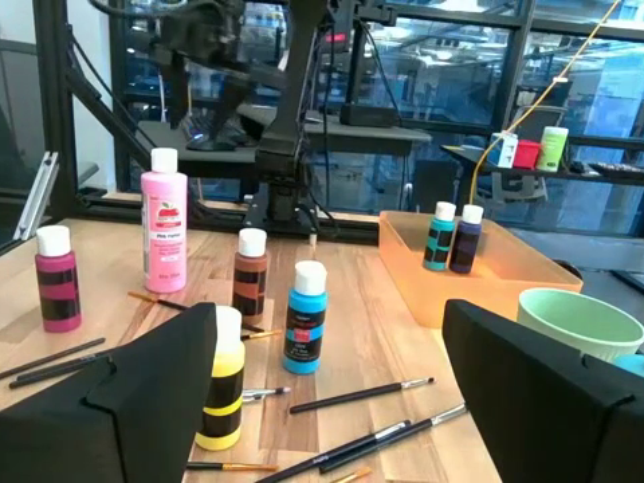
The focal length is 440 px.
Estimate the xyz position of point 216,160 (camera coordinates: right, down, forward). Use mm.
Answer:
(-253, -194, 1028)

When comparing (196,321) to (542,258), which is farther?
(542,258)

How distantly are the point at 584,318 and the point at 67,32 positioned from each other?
29.20 inches

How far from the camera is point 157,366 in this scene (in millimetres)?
69

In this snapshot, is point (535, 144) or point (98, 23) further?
point (98, 23)

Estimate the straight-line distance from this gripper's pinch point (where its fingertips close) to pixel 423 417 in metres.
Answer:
0.29

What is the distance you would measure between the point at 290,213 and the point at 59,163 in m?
0.38

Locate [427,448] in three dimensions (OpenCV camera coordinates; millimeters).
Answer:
(78, 154, 328)

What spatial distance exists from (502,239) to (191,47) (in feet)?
1.64

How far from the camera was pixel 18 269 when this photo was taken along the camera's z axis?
0.51 metres

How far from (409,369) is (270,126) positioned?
42.9 centimetres

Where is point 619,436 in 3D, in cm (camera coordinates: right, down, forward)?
(3.9, 2.6, 5.9)

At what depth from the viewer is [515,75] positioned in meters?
3.50

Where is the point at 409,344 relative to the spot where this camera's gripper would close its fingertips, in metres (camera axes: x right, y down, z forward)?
(0.088, 0.090, 0.355)

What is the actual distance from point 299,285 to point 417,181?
3161 mm

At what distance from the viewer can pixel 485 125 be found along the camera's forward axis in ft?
11.92

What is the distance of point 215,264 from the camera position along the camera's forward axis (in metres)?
0.59

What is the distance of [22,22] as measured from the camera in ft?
6.26

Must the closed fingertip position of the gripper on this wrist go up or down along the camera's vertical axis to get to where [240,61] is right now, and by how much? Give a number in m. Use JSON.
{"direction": "up", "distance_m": 0.221}

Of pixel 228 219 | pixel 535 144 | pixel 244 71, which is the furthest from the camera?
pixel 535 144

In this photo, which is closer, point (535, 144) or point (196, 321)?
point (196, 321)

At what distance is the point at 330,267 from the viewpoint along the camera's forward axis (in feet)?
2.08

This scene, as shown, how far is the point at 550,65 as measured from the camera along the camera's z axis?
140.30 inches

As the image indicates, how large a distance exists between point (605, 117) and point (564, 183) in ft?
2.08

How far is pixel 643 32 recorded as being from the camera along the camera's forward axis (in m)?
3.49

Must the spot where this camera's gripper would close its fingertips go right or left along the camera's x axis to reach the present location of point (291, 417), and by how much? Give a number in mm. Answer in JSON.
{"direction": "left", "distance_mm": 28}

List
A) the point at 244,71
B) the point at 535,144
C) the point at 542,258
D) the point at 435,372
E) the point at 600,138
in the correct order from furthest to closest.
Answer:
1. the point at 600,138
2. the point at 535,144
3. the point at 542,258
4. the point at 244,71
5. the point at 435,372
